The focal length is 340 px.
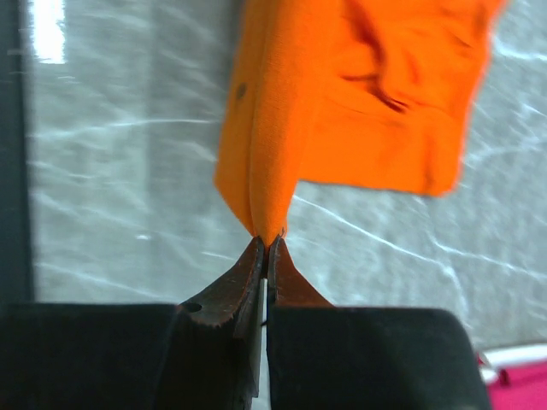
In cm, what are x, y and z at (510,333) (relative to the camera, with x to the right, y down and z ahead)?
(35.4, 20.0, 51.1)

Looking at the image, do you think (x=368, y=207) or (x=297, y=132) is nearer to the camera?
(x=297, y=132)

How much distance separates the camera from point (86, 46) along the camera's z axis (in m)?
0.227

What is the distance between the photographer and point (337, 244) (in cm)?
34.5

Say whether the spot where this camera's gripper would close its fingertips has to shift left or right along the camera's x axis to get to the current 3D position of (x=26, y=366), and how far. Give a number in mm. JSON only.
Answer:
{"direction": "left", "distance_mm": 18}

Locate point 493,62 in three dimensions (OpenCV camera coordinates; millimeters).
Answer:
(240, -158, 373)

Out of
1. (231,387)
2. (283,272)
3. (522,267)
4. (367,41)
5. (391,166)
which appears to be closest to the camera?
(231,387)

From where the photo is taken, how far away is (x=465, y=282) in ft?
1.443

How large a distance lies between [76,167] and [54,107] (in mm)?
43

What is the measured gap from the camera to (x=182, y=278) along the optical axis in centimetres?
29.0

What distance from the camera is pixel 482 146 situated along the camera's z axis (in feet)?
1.298

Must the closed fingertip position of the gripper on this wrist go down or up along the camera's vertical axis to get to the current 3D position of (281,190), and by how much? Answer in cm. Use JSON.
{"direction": "up", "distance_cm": 2.4}

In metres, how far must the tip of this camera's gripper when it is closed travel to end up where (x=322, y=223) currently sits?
0.189

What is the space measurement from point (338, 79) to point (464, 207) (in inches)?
9.46

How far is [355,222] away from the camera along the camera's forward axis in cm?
34.8

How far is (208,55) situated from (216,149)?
7.2cm

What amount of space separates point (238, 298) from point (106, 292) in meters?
0.232

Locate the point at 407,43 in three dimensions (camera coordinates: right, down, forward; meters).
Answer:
(0.115, -0.145, 0.303)

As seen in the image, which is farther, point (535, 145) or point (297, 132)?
point (535, 145)

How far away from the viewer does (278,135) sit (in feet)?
0.443

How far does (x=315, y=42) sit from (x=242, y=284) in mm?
97

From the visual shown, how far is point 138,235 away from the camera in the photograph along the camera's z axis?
26.8 cm

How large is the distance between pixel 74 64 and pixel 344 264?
0.957 feet

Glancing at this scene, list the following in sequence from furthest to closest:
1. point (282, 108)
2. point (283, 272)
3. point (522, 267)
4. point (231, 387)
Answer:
point (522, 267), point (282, 108), point (283, 272), point (231, 387)

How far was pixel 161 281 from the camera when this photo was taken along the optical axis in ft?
0.929

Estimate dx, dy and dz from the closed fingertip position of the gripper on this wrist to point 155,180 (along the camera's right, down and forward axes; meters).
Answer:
(-0.092, -0.036, 0.114)

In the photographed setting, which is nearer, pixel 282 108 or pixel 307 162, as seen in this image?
pixel 282 108
